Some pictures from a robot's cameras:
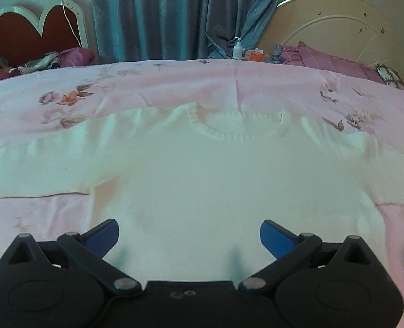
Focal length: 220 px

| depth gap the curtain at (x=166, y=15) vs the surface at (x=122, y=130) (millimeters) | 889 |
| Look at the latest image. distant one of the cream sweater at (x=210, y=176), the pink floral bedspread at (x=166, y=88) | pink floral bedspread |
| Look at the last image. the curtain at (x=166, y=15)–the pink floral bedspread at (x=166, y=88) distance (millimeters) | 1185 |
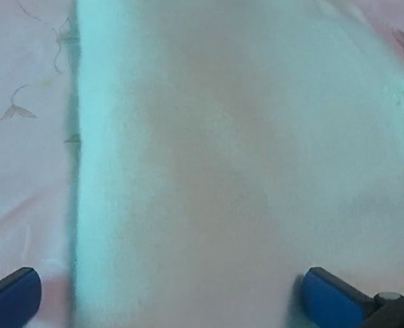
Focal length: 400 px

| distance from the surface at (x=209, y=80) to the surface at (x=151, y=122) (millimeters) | 34 |
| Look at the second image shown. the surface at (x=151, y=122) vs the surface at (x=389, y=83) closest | surface at (x=151, y=122) |
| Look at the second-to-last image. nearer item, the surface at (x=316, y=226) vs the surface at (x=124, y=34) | surface at (x=316, y=226) |
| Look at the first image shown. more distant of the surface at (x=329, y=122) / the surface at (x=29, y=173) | surface at (x=329, y=122) |
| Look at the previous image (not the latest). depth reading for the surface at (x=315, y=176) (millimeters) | 266 |
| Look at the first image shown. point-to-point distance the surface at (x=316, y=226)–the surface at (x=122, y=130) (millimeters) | 291 |
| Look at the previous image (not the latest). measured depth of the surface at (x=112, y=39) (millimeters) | 1256 |
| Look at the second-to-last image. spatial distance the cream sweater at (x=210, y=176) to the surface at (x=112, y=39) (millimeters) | 1480 |
